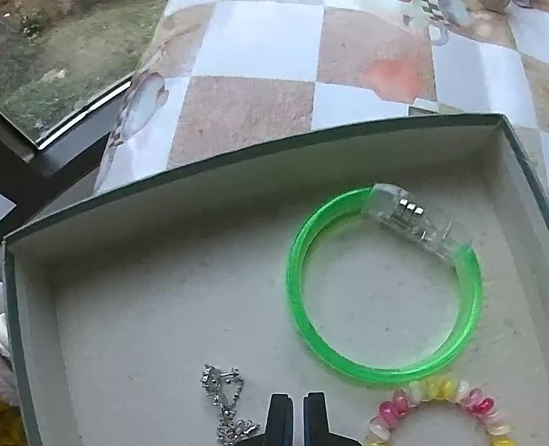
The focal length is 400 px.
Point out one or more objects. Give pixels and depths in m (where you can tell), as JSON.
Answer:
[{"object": "green-rimmed box", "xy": [544, 222], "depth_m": 0.132}, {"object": "pink-and-yellow bead bracelet", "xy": [497, 437]}, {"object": "green bangle", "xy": [315, 340]}, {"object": "silver chain", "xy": [225, 411]}]

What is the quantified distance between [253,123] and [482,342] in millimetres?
140

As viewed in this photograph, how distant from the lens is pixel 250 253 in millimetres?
159

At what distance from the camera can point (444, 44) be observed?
0.206 m

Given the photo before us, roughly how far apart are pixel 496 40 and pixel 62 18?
5.368ft

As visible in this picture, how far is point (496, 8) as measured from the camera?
0.727ft

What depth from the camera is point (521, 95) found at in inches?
7.61

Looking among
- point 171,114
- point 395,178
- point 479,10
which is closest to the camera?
point 395,178

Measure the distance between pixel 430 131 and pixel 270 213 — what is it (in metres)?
0.073

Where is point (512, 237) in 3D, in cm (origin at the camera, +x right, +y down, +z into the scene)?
(10.4, 0.2, 15.5)

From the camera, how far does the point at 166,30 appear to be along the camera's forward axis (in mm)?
220

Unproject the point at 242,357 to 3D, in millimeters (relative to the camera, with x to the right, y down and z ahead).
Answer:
(-13, 50, 145)

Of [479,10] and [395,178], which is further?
[479,10]

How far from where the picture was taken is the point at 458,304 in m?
0.149

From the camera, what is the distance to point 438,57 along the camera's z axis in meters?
0.202

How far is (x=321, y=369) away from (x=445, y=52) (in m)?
0.187

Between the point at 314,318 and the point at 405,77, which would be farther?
the point at 405,77

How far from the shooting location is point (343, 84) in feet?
0.633
